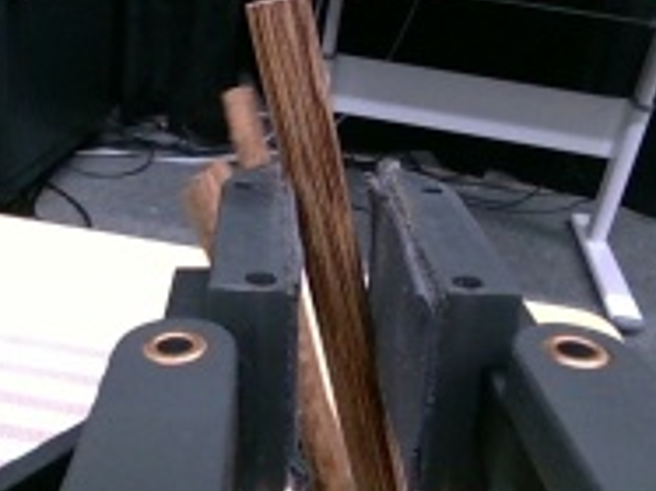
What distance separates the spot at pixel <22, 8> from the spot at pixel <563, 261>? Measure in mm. The distance from the spot at pixel <22, 8> to the spot at pixel <563, 261> is 1373 mm.
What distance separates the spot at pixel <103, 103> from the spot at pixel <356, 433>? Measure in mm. The distance from the spot at pixel <103, 103> to the spot at pixel <356, 433> is 2091 mm.
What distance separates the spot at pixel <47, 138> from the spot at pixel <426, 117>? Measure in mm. The distance from the spot at pixel <47, 138> to the spot at pixel <426, 117> is 915 mm.
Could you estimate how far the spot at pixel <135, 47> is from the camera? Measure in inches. The distance from the camera to the spot at pixel <135, 47> is 81.6 in.
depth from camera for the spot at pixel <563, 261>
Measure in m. The camera sees the spot at pixel <563, 261> at a depth of 1.920 m.
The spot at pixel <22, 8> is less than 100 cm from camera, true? No.
